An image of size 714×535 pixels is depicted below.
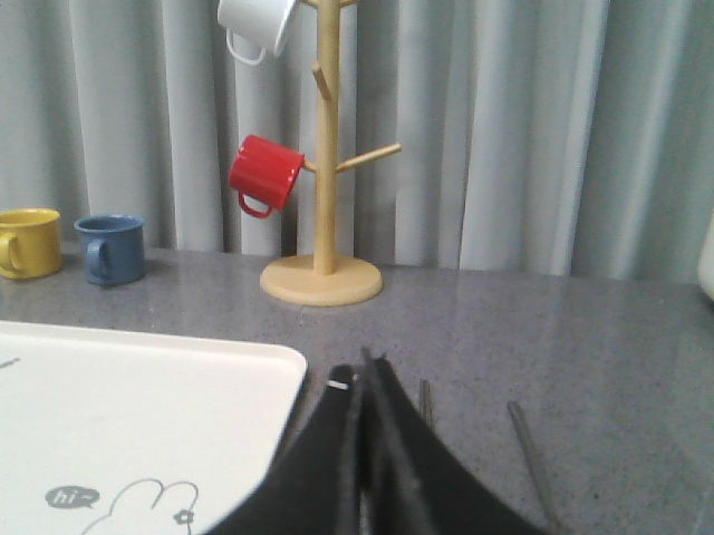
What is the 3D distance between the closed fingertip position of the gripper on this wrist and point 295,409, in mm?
321

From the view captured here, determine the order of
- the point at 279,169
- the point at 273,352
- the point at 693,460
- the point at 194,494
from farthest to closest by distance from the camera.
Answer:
1. the point at 279,169
2. the point at 273,352
3. the point at 693,460
4. the point at 194,494

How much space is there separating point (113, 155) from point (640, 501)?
721 millimetres

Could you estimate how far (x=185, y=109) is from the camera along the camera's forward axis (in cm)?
73.0

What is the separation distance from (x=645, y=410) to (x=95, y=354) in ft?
1.515

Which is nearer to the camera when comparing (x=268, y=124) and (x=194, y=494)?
(x=194, y=494)

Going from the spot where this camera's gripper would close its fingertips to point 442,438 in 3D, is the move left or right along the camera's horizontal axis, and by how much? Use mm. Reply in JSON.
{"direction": "right", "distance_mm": 61}

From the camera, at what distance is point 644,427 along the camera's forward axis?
16.52 inches

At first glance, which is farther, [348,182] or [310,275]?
[348,182]

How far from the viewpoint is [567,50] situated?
2.172 ft

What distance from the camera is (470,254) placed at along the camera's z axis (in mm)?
748

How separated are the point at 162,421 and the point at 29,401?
4.03 inches

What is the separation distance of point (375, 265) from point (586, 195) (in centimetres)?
29.3

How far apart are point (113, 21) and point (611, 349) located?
0.705m

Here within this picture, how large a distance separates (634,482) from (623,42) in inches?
20.52

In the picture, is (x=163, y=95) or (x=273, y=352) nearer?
(x=273, y=352)

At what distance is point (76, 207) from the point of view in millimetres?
814

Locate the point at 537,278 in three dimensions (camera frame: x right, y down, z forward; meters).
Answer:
(0.243, 0.031, 0.730)

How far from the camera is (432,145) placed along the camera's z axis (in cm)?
71.3

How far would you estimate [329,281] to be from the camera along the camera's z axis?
662 mm

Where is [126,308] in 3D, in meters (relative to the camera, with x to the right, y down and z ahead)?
(-0.243, 0.057, 0.591)

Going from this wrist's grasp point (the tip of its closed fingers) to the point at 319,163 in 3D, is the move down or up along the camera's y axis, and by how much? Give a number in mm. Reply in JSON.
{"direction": "up", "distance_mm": 139}

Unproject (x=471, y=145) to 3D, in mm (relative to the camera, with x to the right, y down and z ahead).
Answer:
(151, -140, 706)

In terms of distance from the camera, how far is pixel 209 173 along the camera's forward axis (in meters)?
0.763

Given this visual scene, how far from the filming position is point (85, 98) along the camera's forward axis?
733 mm

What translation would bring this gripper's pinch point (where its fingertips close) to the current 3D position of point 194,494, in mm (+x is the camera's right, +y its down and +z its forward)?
(-100, 114, 221)

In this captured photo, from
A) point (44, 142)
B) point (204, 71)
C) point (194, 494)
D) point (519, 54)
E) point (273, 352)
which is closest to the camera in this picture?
point (194, 494)
